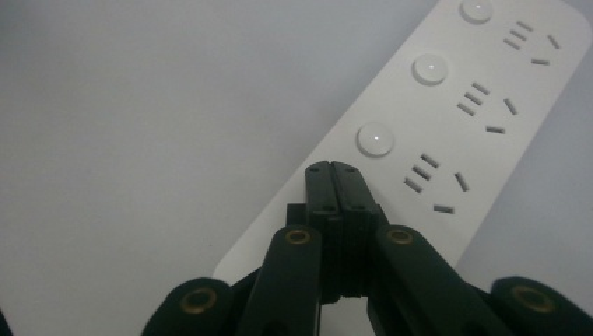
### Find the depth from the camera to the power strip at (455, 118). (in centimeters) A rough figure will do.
Its depth is about 13cm.

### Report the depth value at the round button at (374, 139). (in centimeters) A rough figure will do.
Maybe 13cm.

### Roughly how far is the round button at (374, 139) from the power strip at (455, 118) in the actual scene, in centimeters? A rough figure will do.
That's roughly 4cm.

